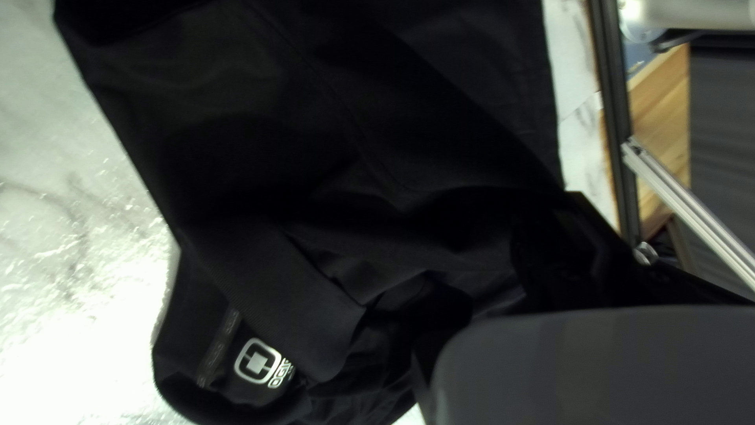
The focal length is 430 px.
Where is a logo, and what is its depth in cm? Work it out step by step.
Position in the image: (260, 365)
Opposite edges: (252, 383), (274, 349)
Apparent size = √((274 − 252)² + (383 − 349)²) = 40 px
True size ≈ 3.1 cm
Distance from the camera = focal length × true size ÷ apparent size = 430 × 3.1 ÷ 40 = 33.3 cm
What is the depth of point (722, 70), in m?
0.832
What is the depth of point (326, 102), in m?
0.285
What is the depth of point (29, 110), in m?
0.228
